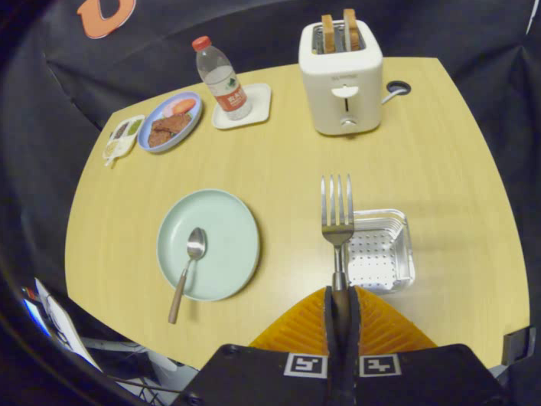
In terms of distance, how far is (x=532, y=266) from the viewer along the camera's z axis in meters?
0.439

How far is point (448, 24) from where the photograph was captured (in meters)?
0.364

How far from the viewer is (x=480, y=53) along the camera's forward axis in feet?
1.295

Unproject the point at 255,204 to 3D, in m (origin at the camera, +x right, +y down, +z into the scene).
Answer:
(-0.025, 0.004, 0.423)

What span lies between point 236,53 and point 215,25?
0.435 feet

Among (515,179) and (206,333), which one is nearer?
(206,333)

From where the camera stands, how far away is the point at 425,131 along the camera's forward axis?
0.365m

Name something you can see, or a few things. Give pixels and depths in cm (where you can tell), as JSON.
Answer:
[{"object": "wooden table", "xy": [447, 152], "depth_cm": 33.6}, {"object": "fork", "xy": [337, 221]}, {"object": "water bottle", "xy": [220, 77]}, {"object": "spoon", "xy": [187, 271], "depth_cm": 39.0}, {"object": "wire cutlery holder", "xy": [379, 250]}, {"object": "pale green plate", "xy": [225, 221], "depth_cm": 41.9}]

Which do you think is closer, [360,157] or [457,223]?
[457,223]

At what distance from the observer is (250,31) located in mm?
542

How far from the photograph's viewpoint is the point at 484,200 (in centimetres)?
28.4

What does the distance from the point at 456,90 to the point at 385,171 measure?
302 mm

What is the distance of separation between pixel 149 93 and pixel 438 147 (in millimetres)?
982

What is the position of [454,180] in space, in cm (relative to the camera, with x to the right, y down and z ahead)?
(29.2, -3.7, 31.6)

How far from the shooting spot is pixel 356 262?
0.313 metres

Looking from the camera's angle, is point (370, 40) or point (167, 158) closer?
point (370, 40)

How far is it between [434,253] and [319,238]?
173mm

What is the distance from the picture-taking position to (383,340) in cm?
7.9
